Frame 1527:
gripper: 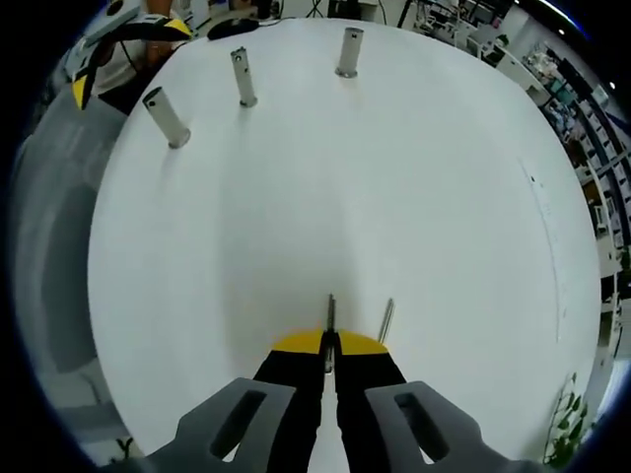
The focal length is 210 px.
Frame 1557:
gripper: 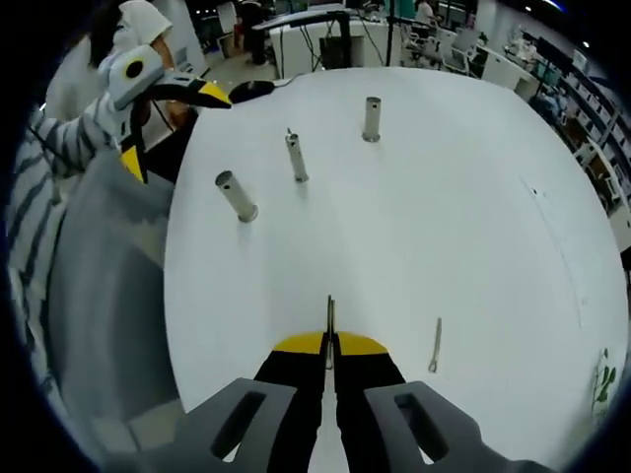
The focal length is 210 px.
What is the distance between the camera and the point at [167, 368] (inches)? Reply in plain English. The point at [167, 368] sits about 6.7 inches away.
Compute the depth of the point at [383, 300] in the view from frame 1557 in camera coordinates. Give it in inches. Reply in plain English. 7.1 inches or so.
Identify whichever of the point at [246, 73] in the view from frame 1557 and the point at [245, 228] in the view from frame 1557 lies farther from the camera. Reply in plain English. Farther: the point at [246, 73] in the view from frame 1557
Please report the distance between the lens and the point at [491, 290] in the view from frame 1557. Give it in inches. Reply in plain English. It's about 6.6 inches away.
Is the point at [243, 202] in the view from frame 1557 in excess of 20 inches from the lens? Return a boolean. False
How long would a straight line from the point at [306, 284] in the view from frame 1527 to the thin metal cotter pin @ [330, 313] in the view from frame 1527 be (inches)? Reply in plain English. ~0.9 inches
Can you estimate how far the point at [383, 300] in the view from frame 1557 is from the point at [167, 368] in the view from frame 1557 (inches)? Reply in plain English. Estimated: 10.8 inches.
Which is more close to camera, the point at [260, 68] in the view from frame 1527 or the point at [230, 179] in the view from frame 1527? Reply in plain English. Pretty sure it's the point at [230, 179] in the view from frame 1527.
